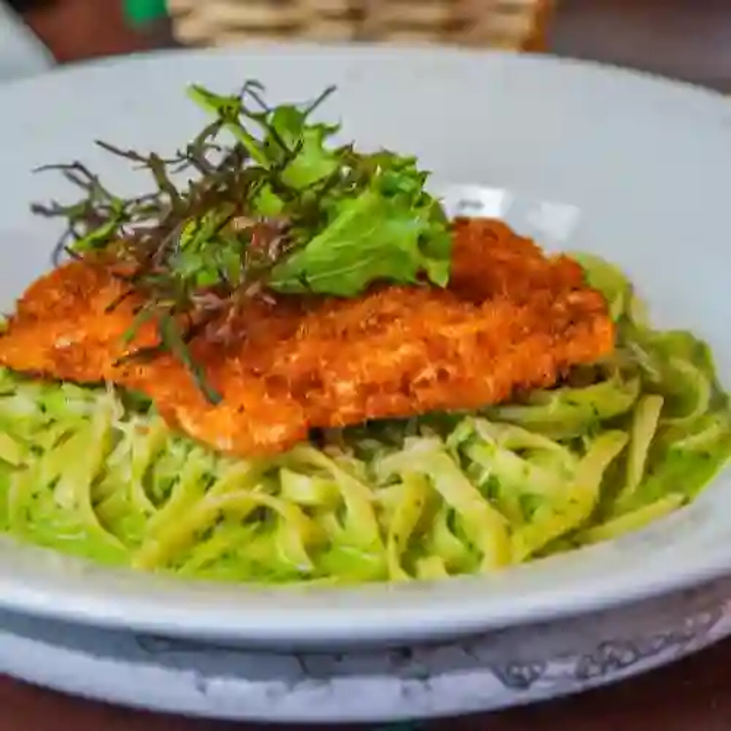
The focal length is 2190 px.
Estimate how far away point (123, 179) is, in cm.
69.6
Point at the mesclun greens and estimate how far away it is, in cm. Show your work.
Pixel: (256, 220)
Opposite edges: (60, 243), (437, 202)
Apparent span = √((437 − 60)² + (243 − 202)²) = 379 px
True span ≈ 9.5 cm
Depth = focal length × true span / apparent span = 2190 × 9.5 / 379 = 54.9 cm
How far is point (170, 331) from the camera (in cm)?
52.1
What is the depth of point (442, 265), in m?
0.539
